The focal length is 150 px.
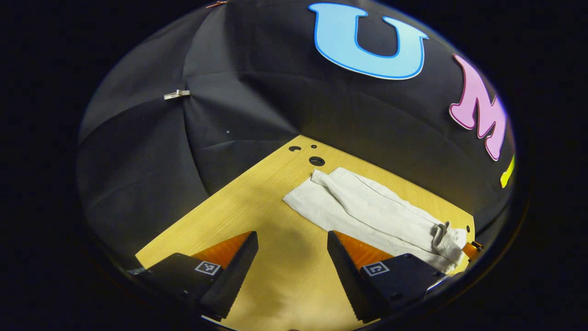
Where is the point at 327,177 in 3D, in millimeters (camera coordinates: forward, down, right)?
(397, 29, 93)

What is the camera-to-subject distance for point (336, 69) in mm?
303

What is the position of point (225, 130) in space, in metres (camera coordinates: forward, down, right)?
(0.567, -0.187, -0.294)

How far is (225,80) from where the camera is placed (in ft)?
1.414

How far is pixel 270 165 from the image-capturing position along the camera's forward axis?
449 millimetres

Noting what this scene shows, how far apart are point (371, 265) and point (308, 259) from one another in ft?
0.682

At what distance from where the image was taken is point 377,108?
0.336 metres

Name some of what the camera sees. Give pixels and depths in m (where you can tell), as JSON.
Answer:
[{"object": "wooden table", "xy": [248, 206], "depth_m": 0.317}, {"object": "metal clip", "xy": [177, 94]}]

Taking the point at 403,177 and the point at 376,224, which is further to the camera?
the point at 403,177

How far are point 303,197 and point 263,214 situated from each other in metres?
0.110

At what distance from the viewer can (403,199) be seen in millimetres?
383

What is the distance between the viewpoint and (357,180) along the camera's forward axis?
42.4 cm

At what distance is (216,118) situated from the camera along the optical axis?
516mm

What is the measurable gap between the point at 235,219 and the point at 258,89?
19.80 inches

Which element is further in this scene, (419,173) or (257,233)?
(419,173)

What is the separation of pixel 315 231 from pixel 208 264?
10.07 inches

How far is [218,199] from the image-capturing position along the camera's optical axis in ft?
1.042

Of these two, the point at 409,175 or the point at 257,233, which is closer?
the point at 257,233
